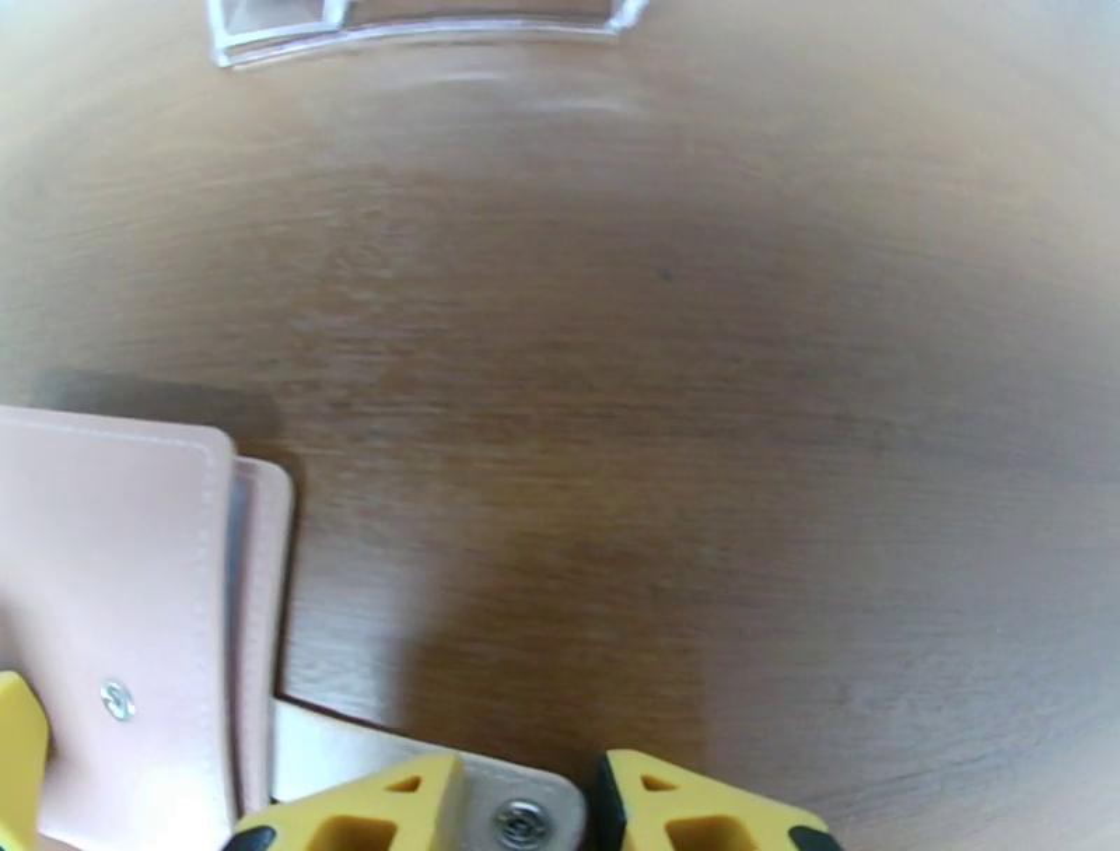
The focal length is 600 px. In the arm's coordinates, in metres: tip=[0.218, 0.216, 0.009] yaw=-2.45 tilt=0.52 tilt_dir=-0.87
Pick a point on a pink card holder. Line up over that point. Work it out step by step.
Pink card holder: at (146, 536)
Going straight down, the gripper lands at: (563, 749)
Error right in the picture ≈ -0.076 m
Error up in the picture ≈ 0.037 m
Picture right, in the arm's axes = (cos(yaw), sin(yaw)) = (cos(-2.45), sin(-2.45)) = (-0.770, -0.638)
Picture up, in the arm's axes = (-sin(yaw), cos(yaw)) = (0.638, -0.770)
Move = error right × picture right + error up × picture up = -0.076 × (-0.770, -0.638) + 0.037 × (0.638, -0.770) = (0.082, 0.020) m
Target = tip + move = (0.218, 0.216) + (0.082, 0.020) = (0.300, 0.236) m
Distance to move = √(0.082² + 0.020²) = 0.084 m
Lined up before moving (within 0.02 m)? 0.084 ≥ 0.02, so no
